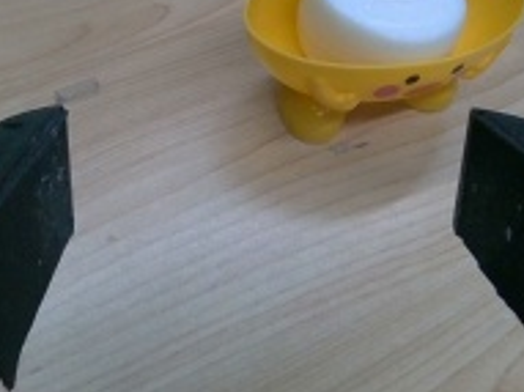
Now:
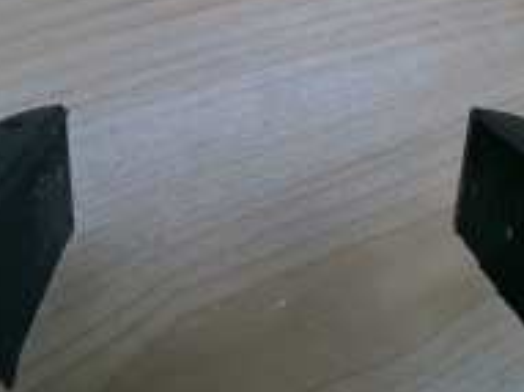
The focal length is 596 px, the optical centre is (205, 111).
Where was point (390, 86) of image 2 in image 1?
[337, 336]
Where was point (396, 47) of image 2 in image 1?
[339, 305]
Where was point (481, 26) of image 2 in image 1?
[398, 280]
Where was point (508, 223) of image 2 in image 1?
on the gripper
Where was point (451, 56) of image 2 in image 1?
[377, 307]
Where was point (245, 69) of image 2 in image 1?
[239, 335]
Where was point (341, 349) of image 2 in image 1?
out of view
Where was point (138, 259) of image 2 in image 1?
out of view
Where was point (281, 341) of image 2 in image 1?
out of view
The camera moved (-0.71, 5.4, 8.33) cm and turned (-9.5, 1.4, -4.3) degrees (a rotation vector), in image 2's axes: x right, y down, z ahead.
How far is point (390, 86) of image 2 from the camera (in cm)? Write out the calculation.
Match in image 1: (337, 336)
Lens distortion: small
Corrected for the turn = (337, 336) rotated by (9.5, -1.4, 4.3) degrees = (303, 236)
Disparity in y = 236 - 86 = 150 px
Pixels from centre = 236 - 111 = 125 px
Depth = (focal length * move down - pixels from centre * move ahead) / disparity = (596 * 5.4 - 125 * 8.33) / 150 = (3218.4 - 1041.25) / 150 = 2177.15 / 150 = 14.5 cm
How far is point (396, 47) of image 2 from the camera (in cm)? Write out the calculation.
Match in image 1: (339, 305)
Lens distortion: small
Corrected for the turn = (339, 305) rotated by (9.5, -1.4, 4.3) degrees = (308, 208)
Disparity in y = 208 - 47 = 161 px
Pixels from centre = 208 - 111 = 97 px
Depth = (focal length * move down - pixels from centre * move ahead) / disparity = (596 * 5.4 - 97 * 8.33) / 161 = (3218.4 - 808.01) / 161 = 2410.39 / 161 = 15.0 cm
